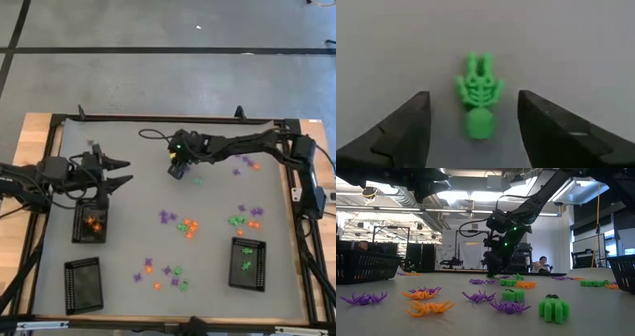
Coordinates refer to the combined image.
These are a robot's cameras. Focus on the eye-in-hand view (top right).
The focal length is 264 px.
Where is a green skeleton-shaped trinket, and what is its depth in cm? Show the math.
Pixel: (478, 100)
Edges: (479, 55), (479, 139)
Size in the image = 139 - 55 = 84 px
True size ~ 3.7 cm
Depth = focal length * true size / size in the image = 264 * 3.7 / 84 = 11.6 cm
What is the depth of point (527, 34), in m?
0.12
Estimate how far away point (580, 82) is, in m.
0.12
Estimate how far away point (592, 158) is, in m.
0.06
